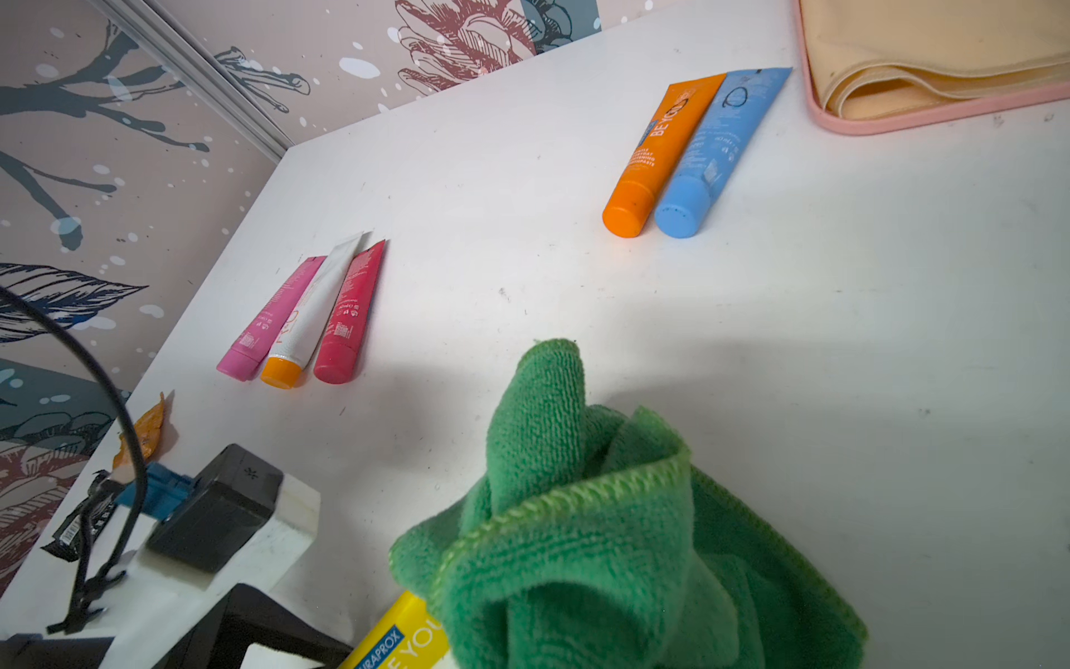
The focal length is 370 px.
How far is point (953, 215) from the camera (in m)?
0.165
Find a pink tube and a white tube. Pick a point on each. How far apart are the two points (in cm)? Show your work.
Pink tube: at (247, 354), depth ~ 36.4 cm
White tube: at (291, 352), depth ~ 32.8 cm
Gap across the image ~ 6.7 cm
Depth gap = 36.4 - 32.8 = 3.6 cm
Distance = sqrt(gap across the image**2 + depth gap**2) = sqrt(6.7**2 + 3.6**2) = 7.6 cm
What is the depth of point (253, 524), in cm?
15.0
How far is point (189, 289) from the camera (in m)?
0.603
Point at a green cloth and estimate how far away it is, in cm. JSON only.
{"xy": [596, 558], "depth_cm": 5.9}
